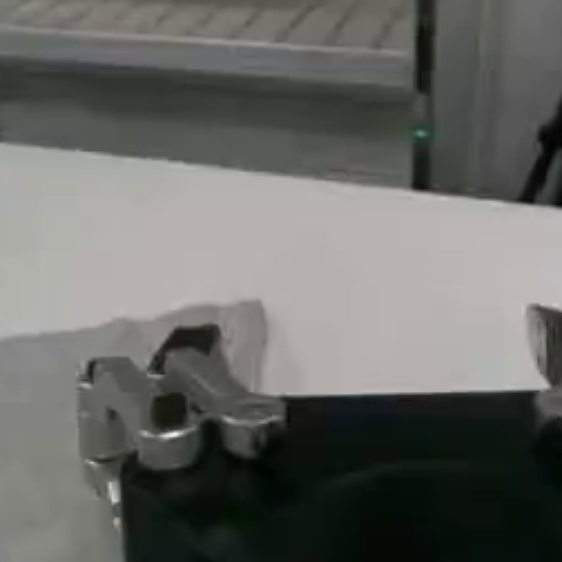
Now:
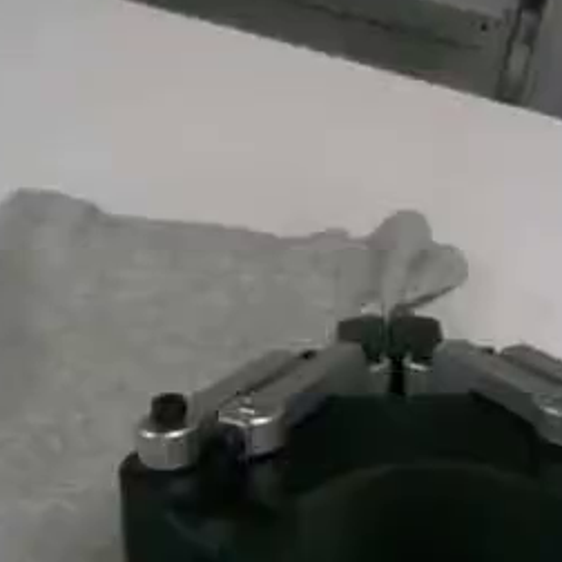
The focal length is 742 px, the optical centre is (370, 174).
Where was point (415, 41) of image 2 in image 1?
[367, 111]
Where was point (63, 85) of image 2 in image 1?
out of view
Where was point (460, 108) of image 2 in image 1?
[319, 194]
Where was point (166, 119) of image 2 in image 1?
[77, 245]
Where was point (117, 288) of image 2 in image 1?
[29, 386]
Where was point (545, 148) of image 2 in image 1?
[386, 216]
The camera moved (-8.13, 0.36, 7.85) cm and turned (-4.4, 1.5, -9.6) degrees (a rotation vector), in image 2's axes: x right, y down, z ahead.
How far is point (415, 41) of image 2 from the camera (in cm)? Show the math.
In image 1: (367, 111)
Lens distortion: small
With the camera's turn undone = (367, 111) rotated by (4.4, -1.5, 9.6) degrees = (363, 52)
Parallax in x = 363 - 415 = -52 px
Pixels from centre = 363 - 370 = -7 px
Depth = (focal length * move right - pixels from centre * move ahead) / parallax = (742 * (-8.13) - (-7) * 7.85) / (-52) = (-6032.46 - (-54.95)) / (-52) = -5977.51 / (-52) = 115.0 cm
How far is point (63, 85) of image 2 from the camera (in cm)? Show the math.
In image 1: out of view, so can't triangulate
Estimated depth ≈ 31.9 cm
